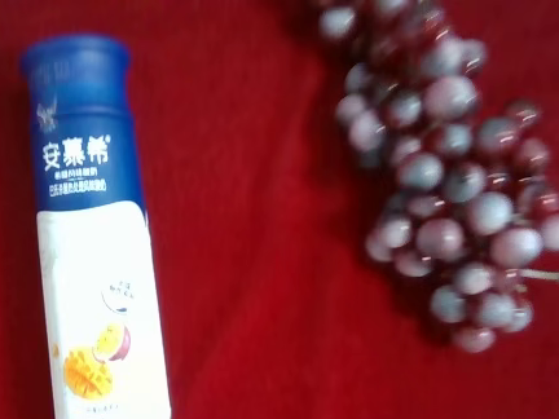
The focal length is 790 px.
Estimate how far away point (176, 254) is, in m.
0.377
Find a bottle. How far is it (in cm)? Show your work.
Pixel: (110, 393)
Edge pixels: (39, 248), (150, 237)
Apparent size = sqrt((150 - 39)**2 + (248 - 237)**2) = 112 px
True size ~ 4.7 cm
Depth = focal length * true size / apparent size = 790 * 4.7 / 112 = 33.2 cm
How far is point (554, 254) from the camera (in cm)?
41.1
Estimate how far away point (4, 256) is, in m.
0.364
